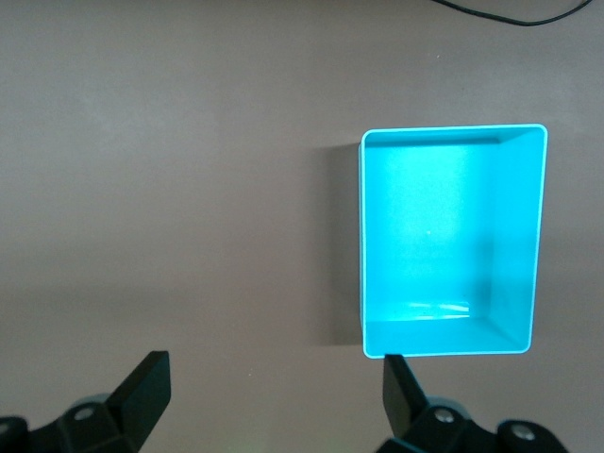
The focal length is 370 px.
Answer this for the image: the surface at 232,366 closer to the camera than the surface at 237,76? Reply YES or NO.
NO.

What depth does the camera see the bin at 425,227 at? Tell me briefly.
Maybe 58.7 cm.

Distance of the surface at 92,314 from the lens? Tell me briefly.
I'd estimate 62.2 cm.

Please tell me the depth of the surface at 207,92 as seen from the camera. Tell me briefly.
About 55.5 cm.

